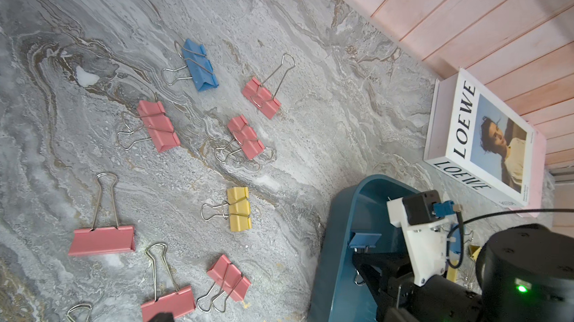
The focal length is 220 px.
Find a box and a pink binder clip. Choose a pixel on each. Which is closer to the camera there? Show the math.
Box: pixel (479, 145), depth: about 41.5 cm
Pink binder clip: pixel (111, 239), depth: about 22.5 cm
Compare the depths: 22.5 < 41.5
Closer to the camera: pink binder clip
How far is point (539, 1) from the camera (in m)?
0.34
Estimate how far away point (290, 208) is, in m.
0.31
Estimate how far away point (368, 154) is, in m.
0.37
